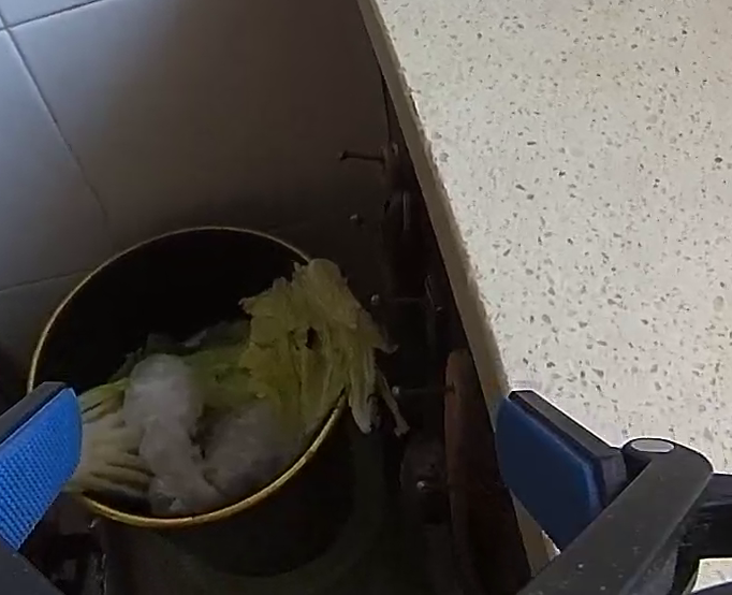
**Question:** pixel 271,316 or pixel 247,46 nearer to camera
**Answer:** pixel 247,46

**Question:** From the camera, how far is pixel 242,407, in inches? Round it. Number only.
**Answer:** 20

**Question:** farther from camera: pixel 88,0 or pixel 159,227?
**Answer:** pixel 159,227

